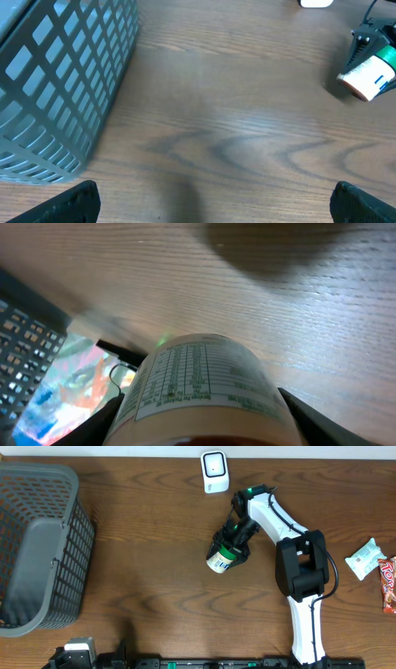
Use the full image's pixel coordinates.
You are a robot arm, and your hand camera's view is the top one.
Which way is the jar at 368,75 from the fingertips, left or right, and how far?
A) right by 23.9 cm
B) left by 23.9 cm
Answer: A
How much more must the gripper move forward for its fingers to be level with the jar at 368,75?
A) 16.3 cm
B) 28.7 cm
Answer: B
